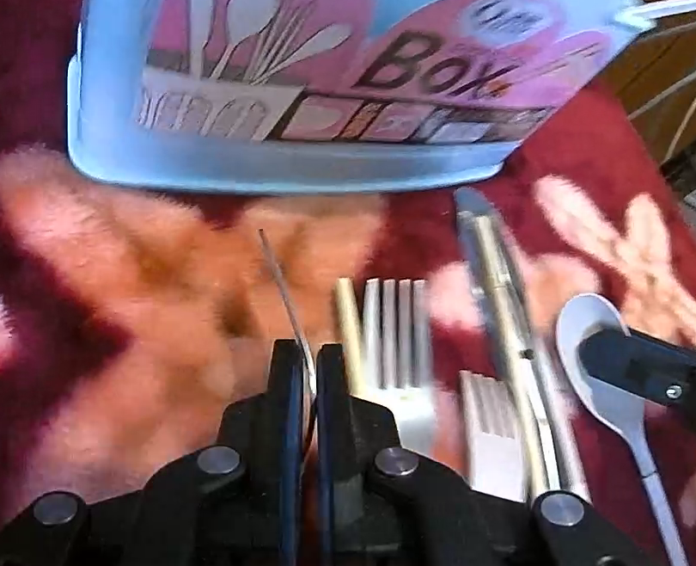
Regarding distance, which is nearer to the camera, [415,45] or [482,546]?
[482,546]

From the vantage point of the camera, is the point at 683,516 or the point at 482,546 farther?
the point at 683,516

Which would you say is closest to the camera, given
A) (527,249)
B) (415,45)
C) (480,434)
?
(415,45)

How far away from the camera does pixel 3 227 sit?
12.4 cm

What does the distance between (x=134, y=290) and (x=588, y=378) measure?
0.534ft

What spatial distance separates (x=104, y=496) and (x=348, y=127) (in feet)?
0.406

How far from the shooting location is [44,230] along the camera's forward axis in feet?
0.427

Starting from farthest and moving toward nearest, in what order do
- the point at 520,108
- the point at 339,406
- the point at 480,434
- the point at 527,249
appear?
1. the point at 527,249
2. the point at 520,108
3. the point at 480,434
4. the point at 339,406

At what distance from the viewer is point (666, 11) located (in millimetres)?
157

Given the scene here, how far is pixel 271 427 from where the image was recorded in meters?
0.092

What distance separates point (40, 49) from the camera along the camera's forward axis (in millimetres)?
156

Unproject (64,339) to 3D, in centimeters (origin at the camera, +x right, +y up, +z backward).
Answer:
(-7.2, -1.6, -12.1)

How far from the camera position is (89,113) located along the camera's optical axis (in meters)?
0.131

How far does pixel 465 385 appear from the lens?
0.550ft

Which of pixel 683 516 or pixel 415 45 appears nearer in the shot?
pixel 415 45

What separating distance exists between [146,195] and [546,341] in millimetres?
154

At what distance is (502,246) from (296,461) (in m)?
0.143

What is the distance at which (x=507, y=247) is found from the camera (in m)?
0.204

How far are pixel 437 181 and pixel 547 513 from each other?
0.165m

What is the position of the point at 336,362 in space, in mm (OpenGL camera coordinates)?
(-2, -17, -114)

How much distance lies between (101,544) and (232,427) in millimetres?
34

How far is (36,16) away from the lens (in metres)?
0.160

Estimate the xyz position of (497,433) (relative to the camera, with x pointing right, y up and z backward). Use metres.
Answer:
(0.048, -0.049, -0.160)
